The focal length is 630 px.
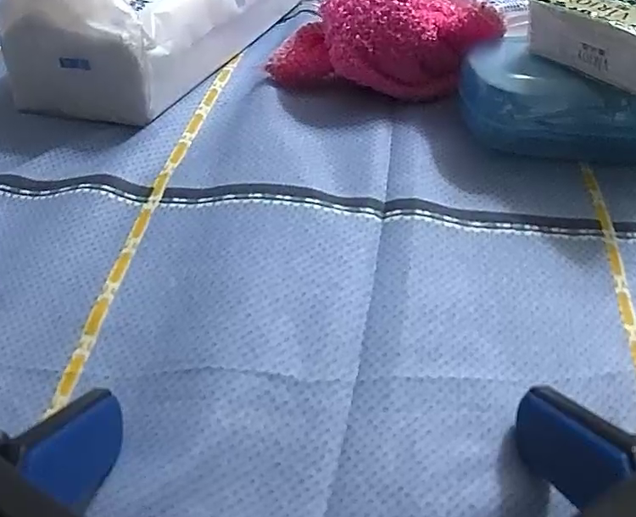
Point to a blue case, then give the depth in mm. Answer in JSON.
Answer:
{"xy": [622, 112], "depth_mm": 200}

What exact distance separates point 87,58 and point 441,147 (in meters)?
0.142

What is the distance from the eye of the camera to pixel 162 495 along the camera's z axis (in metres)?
0.134

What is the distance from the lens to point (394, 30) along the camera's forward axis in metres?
0.232

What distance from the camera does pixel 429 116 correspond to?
24.5cm

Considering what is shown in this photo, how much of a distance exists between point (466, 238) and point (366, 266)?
0.034 metres

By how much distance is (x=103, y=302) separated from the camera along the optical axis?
17.6 centimetres

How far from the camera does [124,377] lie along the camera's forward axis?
15.8 cm

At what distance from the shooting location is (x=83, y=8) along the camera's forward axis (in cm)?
21.8

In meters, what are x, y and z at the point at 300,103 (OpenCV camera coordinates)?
(-0.007, -0.063, 0.253)

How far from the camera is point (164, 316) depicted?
0.172 metres

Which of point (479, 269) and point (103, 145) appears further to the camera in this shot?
point (103, 145)

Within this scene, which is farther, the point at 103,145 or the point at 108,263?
the point at 103,145

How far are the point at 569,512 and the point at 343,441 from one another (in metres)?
0.056

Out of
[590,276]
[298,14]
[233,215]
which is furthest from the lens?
[298,14]

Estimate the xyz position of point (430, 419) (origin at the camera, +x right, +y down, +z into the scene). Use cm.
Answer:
(2.7, 3.9, 14.7)

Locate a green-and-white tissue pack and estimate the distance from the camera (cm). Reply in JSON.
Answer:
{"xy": [627, 31], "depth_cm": 17.7}

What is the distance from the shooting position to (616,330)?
0.165 metres

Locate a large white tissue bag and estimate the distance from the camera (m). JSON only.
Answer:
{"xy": [143, 23], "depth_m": 0.223}

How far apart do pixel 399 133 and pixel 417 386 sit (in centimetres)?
11.4

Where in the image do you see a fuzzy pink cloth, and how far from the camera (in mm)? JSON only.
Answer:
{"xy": [385, 31], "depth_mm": 233}
